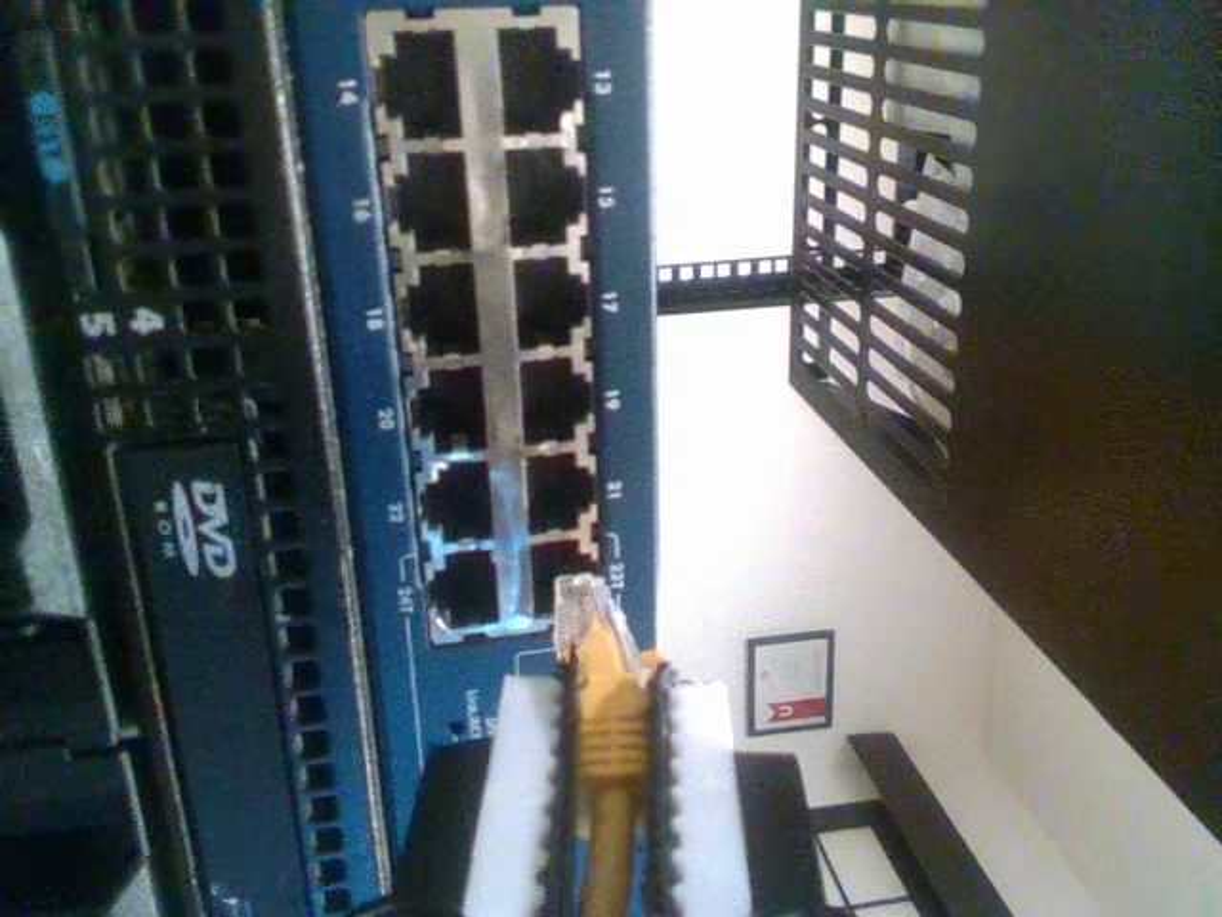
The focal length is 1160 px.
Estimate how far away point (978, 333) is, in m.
0.394
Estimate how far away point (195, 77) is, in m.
0.129
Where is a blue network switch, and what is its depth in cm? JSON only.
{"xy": [382, 469], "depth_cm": 16.0}
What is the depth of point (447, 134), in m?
0.146
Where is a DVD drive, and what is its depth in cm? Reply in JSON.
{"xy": [193, 633], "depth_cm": 15.3}
